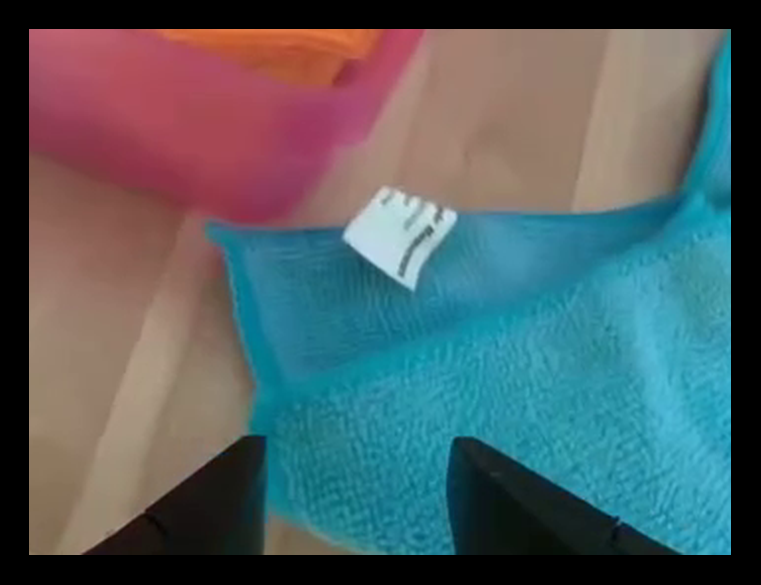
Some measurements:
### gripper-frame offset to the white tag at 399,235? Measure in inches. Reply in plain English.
0.5 inches to the right, 1.2 inches up and 2.3 inches forward in the gripper frame.

